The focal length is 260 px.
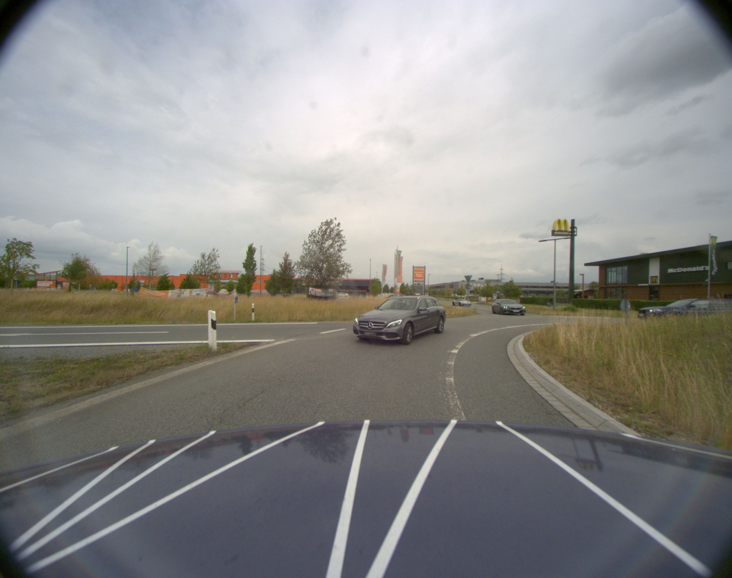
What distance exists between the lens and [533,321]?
54.0 feet

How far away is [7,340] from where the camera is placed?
28.4 feet

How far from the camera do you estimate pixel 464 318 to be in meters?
18.0

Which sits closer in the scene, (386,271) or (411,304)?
(411,304)

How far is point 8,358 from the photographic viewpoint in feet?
20.4

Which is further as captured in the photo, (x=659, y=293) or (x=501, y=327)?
(x=659, y=293)

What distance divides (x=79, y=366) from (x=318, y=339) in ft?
19.2

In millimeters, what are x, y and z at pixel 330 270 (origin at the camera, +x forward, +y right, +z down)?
(30239, -4345, -2541)

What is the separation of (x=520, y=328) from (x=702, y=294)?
48619 mm

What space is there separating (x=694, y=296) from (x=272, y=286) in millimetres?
65108

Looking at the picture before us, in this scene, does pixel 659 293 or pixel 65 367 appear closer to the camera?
pixel 65 367

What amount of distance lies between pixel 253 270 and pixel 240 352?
2520 centimetres

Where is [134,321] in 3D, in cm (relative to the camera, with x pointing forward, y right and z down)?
(1377, -1246, 155)

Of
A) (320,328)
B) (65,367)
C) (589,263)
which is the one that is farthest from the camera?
(589,263)

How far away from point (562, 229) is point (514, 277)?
2632 centimetres

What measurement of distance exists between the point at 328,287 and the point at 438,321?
24237mm

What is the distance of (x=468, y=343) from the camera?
8389 mm

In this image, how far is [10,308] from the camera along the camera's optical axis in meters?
17.0

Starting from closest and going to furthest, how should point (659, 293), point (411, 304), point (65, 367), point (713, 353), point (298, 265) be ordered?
point (713, 353), point (65, 367), point (411, 304), point (298, 265), point (659, 293)

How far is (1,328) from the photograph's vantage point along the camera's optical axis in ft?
39.9

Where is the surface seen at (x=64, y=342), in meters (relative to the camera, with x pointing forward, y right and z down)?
(8.35, -9.84, 1.64)

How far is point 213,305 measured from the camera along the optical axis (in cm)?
2119

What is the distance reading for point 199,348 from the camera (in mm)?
7595
